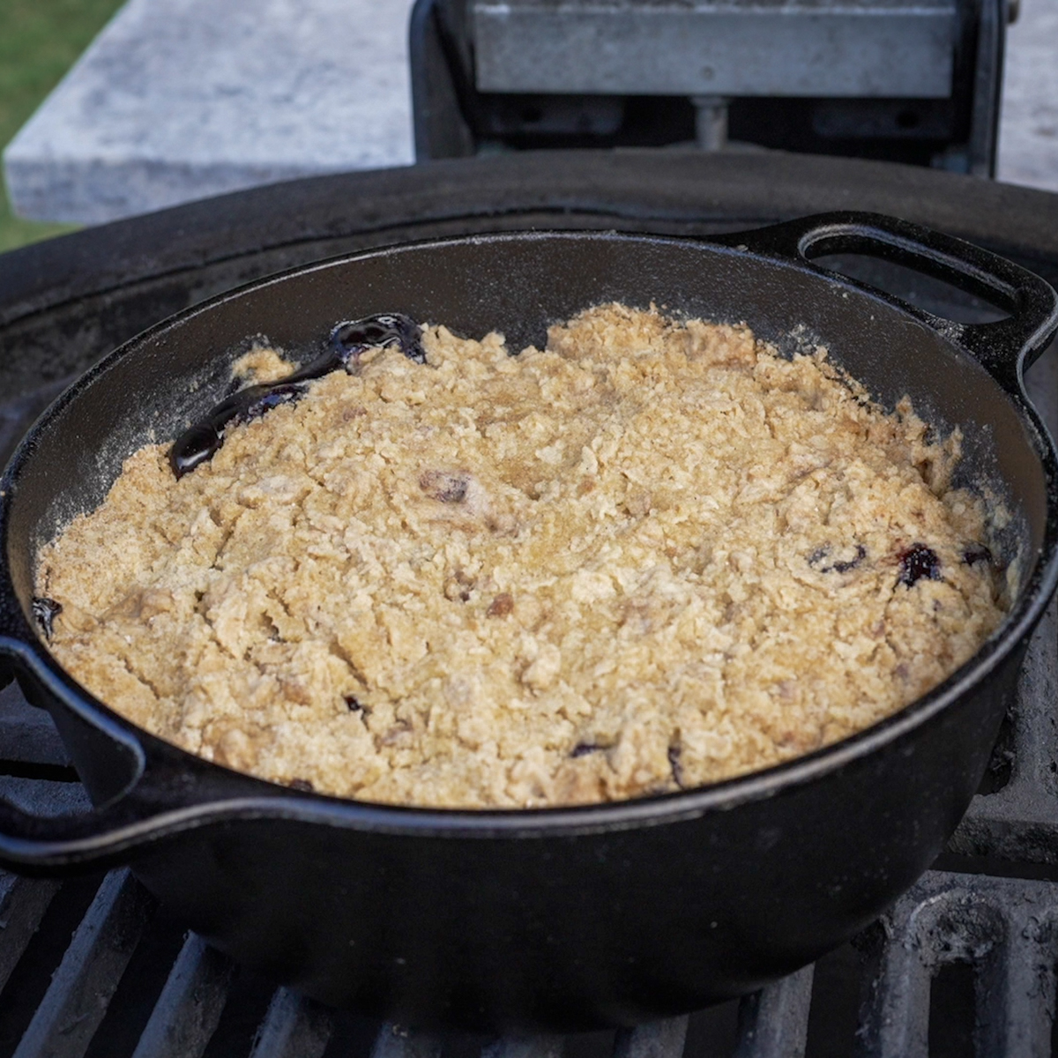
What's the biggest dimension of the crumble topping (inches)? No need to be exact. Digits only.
9
